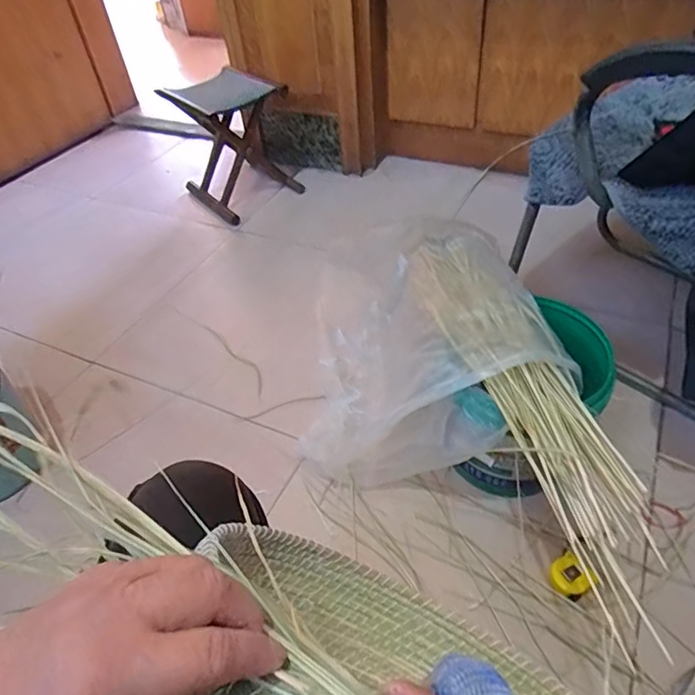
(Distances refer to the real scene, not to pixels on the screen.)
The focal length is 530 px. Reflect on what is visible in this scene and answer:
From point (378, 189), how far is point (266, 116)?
48.4 centimetres

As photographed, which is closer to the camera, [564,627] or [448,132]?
[564,627]

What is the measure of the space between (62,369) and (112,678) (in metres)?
1.234

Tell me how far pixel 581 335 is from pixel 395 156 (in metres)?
1.209

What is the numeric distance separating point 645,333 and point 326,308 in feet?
2.436

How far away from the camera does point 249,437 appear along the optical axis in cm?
108.7

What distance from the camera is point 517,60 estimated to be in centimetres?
153.7

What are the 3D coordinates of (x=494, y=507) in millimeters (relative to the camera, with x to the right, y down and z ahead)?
(259, 283, 931)

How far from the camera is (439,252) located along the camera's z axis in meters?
1.047

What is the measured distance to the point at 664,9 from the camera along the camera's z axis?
135.2 centimetres

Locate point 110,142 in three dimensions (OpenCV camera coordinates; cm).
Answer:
(-98.0, -84.7, 220.3)

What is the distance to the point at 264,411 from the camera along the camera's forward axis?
113.6 cm

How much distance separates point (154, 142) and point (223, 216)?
82.9cm

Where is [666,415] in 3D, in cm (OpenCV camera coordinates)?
(62.2, 13.4, 103.0)

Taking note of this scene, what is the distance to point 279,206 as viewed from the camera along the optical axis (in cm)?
180.0

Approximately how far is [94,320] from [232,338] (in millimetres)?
407

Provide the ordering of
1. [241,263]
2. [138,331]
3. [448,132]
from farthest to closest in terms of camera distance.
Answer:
[448,132] > [241,263] > [138,331]

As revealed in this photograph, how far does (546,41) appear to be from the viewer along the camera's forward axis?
1.461 meters

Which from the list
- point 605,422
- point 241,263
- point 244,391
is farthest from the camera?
point 241,263

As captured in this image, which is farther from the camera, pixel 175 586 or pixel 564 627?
pixel 564 627

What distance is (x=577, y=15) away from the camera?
1.389 meters

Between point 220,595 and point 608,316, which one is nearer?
point 220,595

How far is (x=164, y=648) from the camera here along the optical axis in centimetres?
19.5
